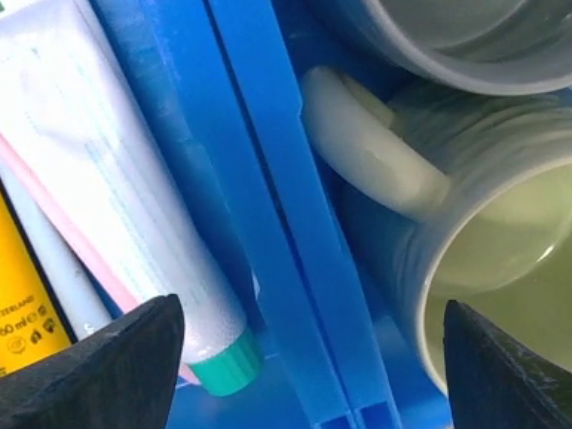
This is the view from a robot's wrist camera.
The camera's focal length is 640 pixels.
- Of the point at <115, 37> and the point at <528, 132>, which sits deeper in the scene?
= point at <115, 37>
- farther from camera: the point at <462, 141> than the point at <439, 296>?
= no
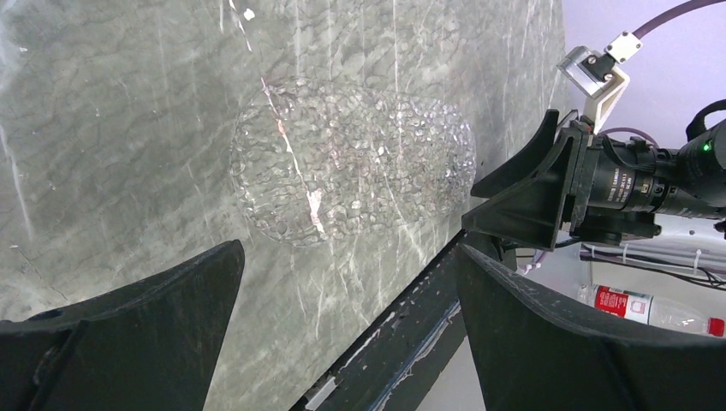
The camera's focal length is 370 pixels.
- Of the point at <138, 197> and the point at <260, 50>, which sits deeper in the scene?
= point at <260, 50>
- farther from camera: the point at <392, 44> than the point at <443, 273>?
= no
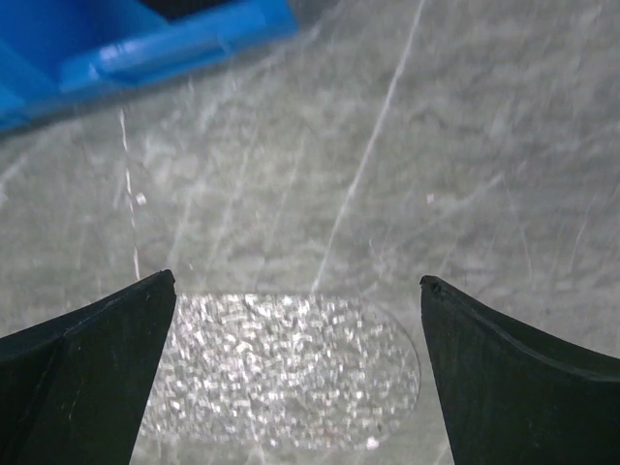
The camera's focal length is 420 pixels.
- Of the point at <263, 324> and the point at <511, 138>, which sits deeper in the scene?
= point at <263, 324>
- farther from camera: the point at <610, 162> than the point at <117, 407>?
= yes
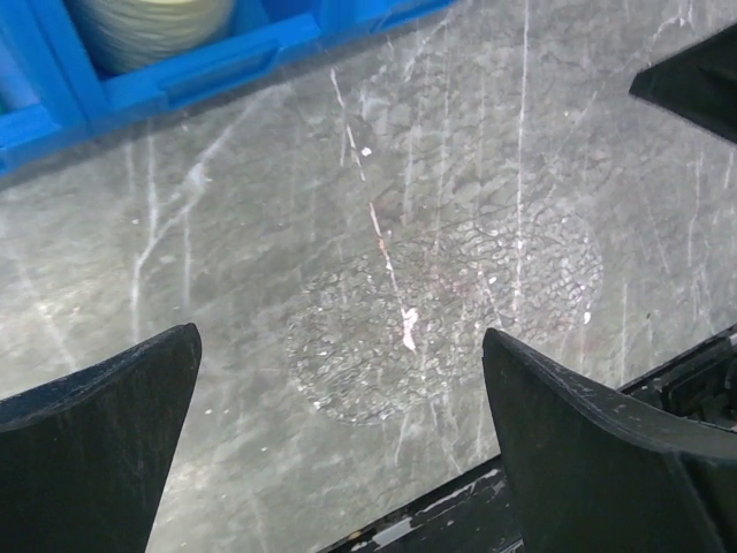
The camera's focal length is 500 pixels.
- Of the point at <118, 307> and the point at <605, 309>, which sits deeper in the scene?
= point at <605, 309>
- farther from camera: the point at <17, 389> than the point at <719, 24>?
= no
